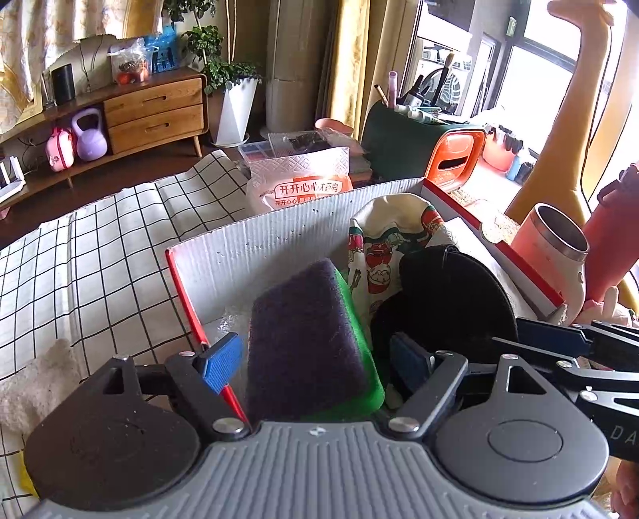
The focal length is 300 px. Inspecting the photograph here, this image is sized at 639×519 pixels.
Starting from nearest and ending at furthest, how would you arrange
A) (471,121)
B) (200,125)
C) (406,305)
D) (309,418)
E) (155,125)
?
(309,418)
(406,305)
(471,121)
(155,125)
(200,125)

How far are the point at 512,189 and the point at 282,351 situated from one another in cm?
245.0

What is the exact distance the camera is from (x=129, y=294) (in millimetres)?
283

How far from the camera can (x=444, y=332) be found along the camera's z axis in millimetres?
186

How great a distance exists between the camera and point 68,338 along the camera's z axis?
0.23 metres

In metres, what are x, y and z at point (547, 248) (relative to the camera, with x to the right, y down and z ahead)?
(0.236, -0.017, 0.239)

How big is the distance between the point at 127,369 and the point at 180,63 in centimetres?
179.6

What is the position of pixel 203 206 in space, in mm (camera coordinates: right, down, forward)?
(-159, -83, 396)

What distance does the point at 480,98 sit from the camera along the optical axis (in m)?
2.02

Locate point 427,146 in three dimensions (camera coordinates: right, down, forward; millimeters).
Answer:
(153, -165, 371)

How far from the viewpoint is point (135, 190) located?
1.346 feet

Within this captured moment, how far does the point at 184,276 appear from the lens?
21.8cm

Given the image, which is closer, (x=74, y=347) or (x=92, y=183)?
(x=74, y=347)

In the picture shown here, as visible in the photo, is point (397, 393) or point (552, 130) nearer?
point (397, 393)

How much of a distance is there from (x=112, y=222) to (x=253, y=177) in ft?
0.77

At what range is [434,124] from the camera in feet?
1.25

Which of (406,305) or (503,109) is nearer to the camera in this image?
(406,305)

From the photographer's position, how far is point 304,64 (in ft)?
4.30

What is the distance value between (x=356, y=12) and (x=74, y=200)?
1669 mm

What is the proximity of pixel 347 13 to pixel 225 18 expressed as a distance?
0.64 metres

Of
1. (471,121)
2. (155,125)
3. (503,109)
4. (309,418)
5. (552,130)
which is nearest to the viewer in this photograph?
(309,418)

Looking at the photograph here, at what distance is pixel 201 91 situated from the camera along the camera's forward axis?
3.947 feet

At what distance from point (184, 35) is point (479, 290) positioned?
178.3 cm
